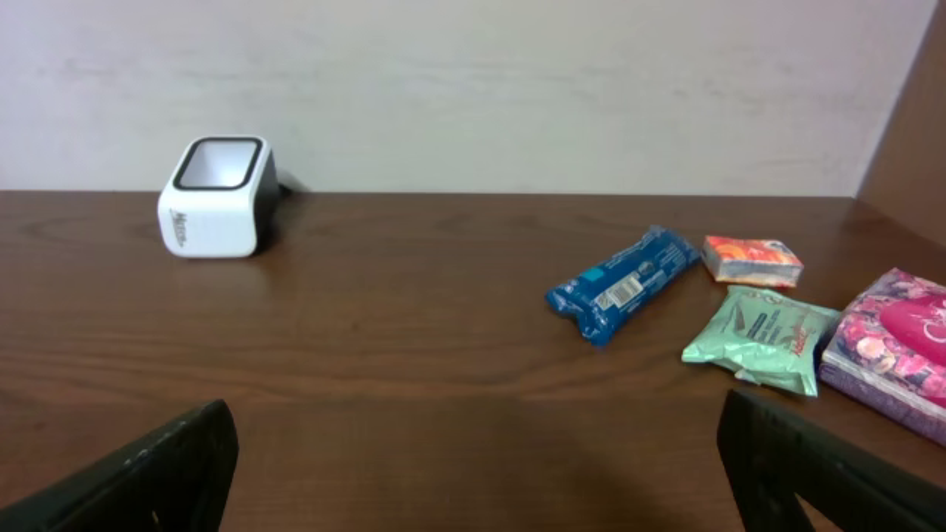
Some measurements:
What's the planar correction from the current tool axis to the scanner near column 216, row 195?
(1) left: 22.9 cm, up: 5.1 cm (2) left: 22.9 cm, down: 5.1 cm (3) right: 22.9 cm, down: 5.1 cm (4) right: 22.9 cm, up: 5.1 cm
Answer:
2
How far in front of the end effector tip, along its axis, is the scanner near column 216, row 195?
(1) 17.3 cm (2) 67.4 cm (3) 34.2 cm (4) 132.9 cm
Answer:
3
